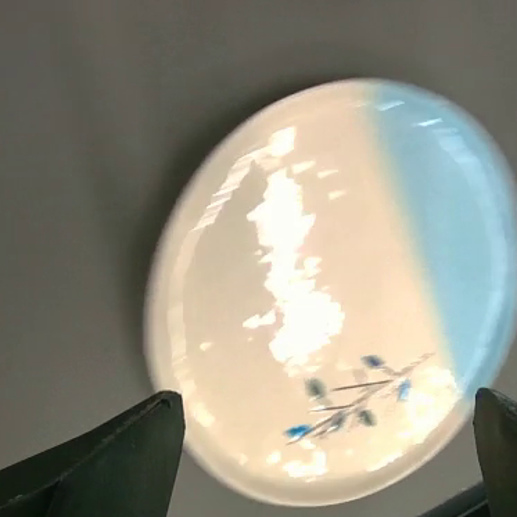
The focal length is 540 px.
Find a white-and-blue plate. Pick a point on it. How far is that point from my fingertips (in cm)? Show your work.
Where the fingertips would meet: pixel (326, 403), depth ≈ 14.9 cm
White-and-blue plate: pixel (338, 276), depth ≈ 25.6 cm
Ahead = object depth - fingertip depth = 25.6 - 14.9 = 10.7 cm
Right of the fingertips ≈ 0.6 cm
Down from the fingertips ≈ -4.6 cm
Distance = √(ahead² + right² + down²) = √(10.7² + 0.6² + (-4.6)²) = 11.7 cm
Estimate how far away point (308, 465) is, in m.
0.275
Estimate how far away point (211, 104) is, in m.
0.212
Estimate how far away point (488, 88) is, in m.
0.276
